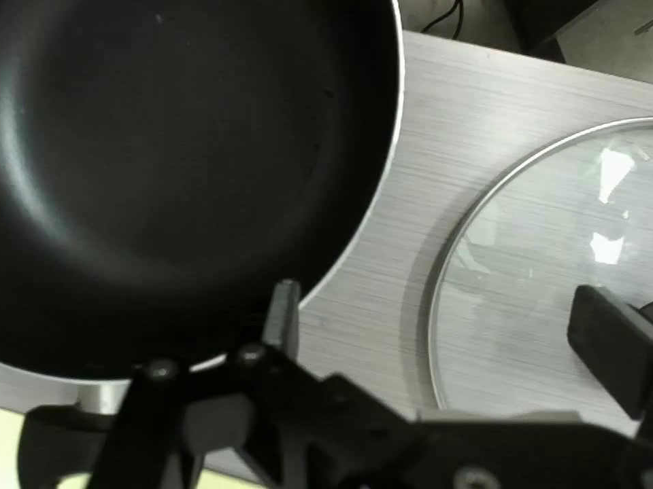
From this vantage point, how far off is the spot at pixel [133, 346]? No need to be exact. The camera sees the spot at pixel [133, 346] at a depth of 26 cm.
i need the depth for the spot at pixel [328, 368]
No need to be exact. Measured from the camera, the spot at pixel [328, 368] is 32 cm away.
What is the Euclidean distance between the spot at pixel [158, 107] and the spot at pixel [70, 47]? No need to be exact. The real-world distance between the spot at pixel [158, 107] and the spot at pixel [70, 47] is approximately 6 cm.
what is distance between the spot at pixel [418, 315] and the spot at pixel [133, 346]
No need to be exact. The 3D distance between the spot at pixel [418, 315] and the spot at pixel [133, 346] comes to 17 cm.
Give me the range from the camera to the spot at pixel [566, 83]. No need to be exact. The spot at pixel [566, 83] sits 29 cm from the camera.
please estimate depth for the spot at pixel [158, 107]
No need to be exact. The estimated depth of the spot at pixel [158, 107] from the camera is 30 cm.
